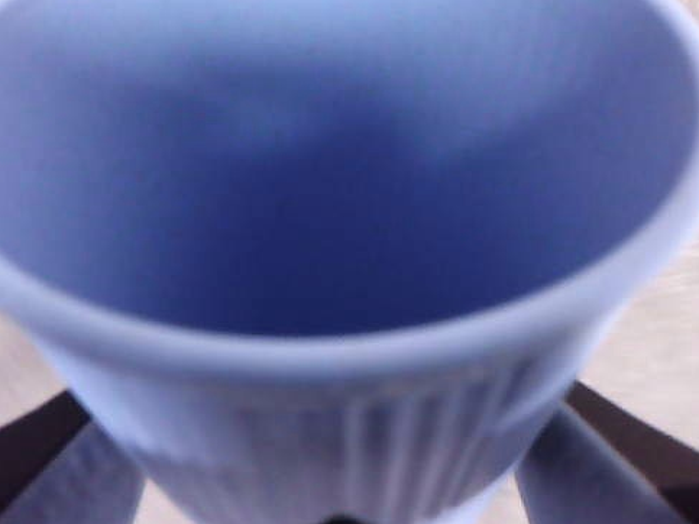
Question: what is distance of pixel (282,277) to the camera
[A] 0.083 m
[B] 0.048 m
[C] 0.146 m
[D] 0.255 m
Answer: [C] 0.146 m

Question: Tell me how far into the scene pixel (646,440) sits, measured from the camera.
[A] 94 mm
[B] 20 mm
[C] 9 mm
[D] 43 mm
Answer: [A] 94 mm

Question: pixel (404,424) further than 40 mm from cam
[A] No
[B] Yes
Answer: [B] Yes

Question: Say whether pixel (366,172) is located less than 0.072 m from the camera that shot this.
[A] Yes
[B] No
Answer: [B] No

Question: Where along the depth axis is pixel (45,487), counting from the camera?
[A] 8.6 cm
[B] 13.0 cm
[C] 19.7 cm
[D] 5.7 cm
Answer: [A] 8.6 cm

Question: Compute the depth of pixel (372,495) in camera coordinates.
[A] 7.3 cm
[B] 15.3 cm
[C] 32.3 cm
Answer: [A] 7.3 cm

